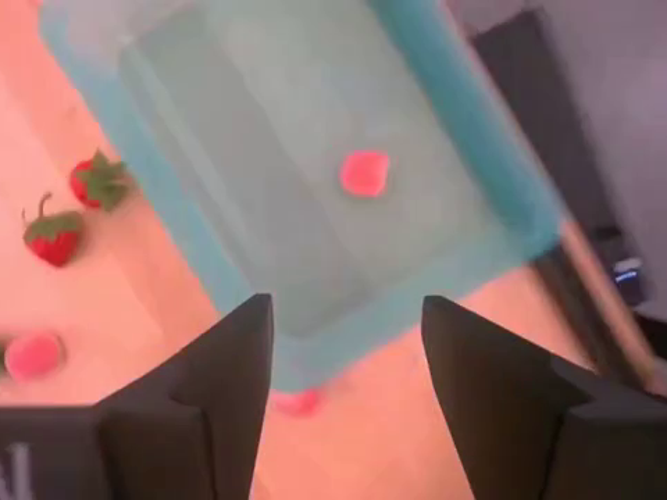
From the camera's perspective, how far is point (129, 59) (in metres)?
0.29

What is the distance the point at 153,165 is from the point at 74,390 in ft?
0.56

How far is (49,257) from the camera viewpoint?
0.940ft

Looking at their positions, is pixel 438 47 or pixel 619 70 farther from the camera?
pixel 619 70

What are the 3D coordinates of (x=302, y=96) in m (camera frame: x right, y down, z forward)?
(-0.022, -0.103, 0.303)

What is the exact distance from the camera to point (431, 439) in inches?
13.02

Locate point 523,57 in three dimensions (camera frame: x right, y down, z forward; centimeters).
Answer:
(12.5, -12.7, 30.8)

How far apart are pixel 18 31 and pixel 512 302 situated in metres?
0.39

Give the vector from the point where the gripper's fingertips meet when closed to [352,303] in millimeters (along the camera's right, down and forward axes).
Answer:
(11, 19, 209)

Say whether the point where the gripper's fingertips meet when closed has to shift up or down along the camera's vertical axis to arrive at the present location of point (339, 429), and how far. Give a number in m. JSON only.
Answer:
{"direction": "down", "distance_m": 0.111}

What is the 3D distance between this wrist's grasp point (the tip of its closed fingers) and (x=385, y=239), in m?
0.21

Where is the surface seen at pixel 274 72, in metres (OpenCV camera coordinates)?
(-0.040, -0.119, 0.300)

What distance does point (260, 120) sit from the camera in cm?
30.3

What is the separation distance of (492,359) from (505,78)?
27.6cm

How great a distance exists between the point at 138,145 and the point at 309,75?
0.13 metres

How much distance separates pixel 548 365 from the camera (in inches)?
2.92

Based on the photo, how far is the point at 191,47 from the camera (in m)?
0.29

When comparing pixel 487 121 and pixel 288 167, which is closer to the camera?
pixel 487 121

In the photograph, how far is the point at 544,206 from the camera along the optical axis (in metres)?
0.27

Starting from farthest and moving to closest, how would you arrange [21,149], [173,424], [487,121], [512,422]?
[21,149] → [487,121] → [512,422] → [173,424]

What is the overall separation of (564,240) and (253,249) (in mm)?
211

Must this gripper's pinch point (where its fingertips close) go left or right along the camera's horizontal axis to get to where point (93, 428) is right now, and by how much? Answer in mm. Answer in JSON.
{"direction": "left", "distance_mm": 21}

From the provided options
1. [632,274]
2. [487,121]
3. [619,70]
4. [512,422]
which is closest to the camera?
[512,422]

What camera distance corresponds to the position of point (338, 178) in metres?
0.31

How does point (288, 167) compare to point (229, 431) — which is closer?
point (229, 431)

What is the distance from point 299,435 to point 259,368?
0.835 feet

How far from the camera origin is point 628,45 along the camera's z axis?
2.483 ft
